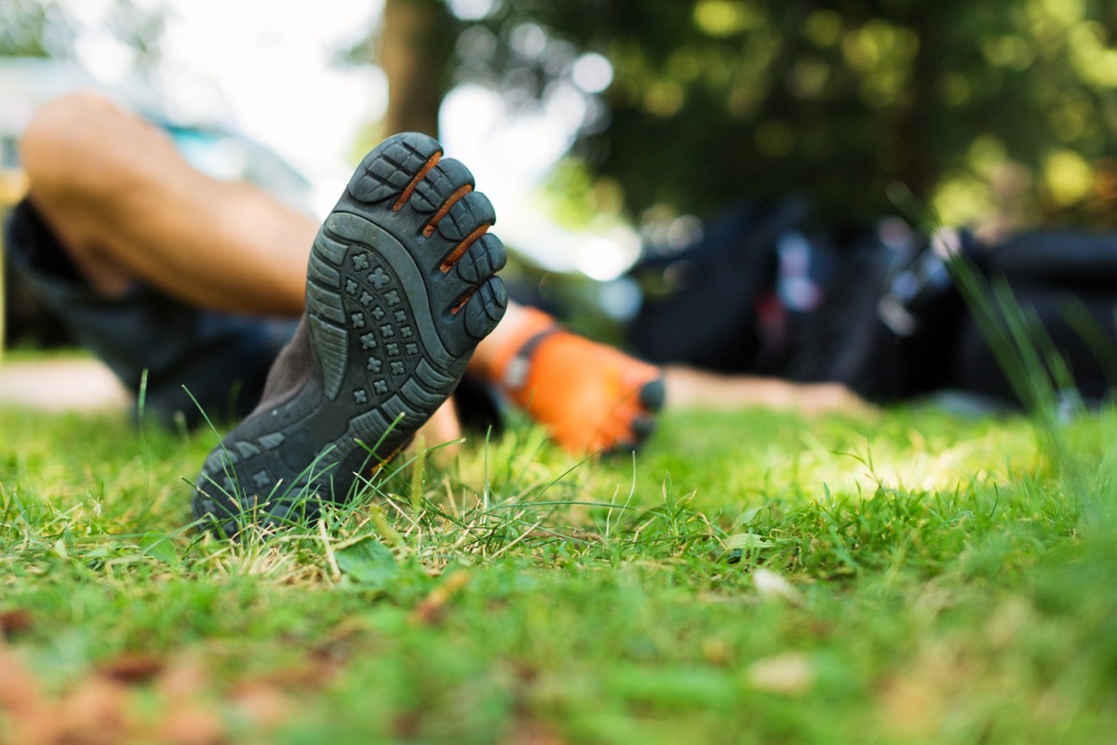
width of the shoe sole (cm)? Roughly is fine. Digits only.
Answer:
10
How wide is the toe pocket near (393, 168) where the fingers would close on it (cm)? Roughly is fine. Digits only.
Answer:
3
From this photo, how wide is the orange shoe near (577, 386) (cm)? Roughly is fine. Digits only.
Answer:
9
How long is the toe pocket near (393, 168) in actual size (cm)? Roughly is fine. Digits only.
Answer:
6
Sanity check: how long is the shoe sole really (cm)? Roughly is fine. Digits only.
Answer:
25
